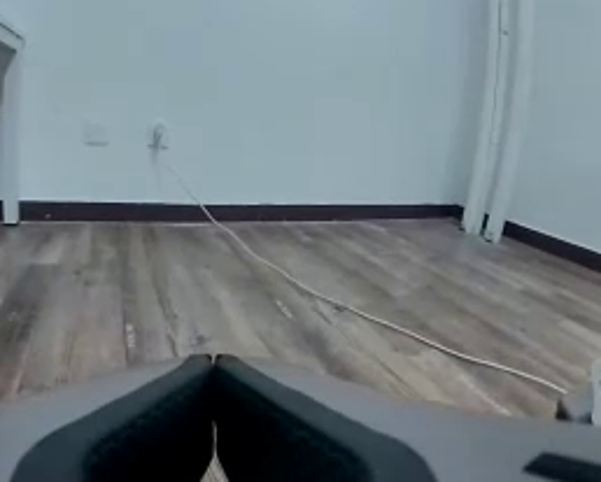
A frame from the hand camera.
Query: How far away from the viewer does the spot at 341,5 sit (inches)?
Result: Approximately 58.8 inches
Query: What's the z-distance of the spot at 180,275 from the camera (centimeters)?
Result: Approximately 100.5 centimeters
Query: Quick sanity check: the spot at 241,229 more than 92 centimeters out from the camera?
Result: Yes
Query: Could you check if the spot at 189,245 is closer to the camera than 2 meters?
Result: Yes
